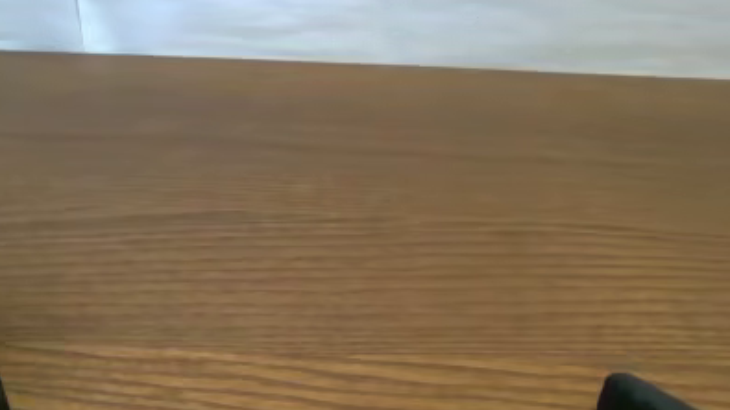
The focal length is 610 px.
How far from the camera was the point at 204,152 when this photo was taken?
470mm

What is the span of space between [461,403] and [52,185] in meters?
0.31

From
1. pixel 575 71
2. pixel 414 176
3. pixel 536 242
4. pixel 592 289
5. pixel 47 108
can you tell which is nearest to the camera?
pixel 592 289

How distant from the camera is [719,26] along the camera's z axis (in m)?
0.65

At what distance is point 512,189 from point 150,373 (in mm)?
295

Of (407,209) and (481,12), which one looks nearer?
(407,209)

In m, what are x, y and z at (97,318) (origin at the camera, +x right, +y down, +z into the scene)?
(-0.148, 0.063, 0.320)

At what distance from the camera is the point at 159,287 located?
344 mm

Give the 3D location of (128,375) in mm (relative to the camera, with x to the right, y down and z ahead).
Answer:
(-119, 86, 292)

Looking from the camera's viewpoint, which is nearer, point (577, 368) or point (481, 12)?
point (577, 368)

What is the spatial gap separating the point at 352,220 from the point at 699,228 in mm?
246

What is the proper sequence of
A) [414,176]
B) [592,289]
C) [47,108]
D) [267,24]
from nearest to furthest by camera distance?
1. [592,289]
2. [414,176]
3. [47,108]
4. [267,24]

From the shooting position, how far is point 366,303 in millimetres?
354

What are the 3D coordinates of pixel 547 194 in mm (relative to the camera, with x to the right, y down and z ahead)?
(135, -7, 469)

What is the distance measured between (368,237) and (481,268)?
0.244ft

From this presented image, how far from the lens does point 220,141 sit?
486 millimetres

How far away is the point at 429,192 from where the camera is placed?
1.494 feet

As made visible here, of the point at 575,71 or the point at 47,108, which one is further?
the point at 575,71

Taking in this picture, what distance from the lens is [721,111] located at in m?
0.62

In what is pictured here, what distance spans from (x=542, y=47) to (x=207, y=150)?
0.37 m

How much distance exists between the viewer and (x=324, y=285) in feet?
1.19

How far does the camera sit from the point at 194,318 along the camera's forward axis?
0.33m

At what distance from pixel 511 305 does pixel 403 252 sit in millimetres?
74
